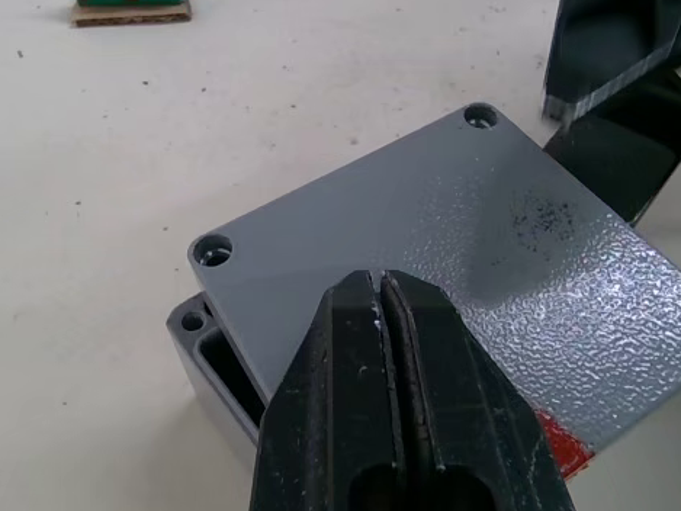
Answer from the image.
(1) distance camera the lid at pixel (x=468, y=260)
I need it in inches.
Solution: 4.4 inches
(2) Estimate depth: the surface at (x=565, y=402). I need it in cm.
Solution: 9.6 centimeters
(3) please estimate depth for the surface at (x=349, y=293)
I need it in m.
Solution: 0.093 meters
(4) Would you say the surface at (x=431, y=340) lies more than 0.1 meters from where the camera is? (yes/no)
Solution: no
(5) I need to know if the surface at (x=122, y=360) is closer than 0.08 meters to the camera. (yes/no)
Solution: no
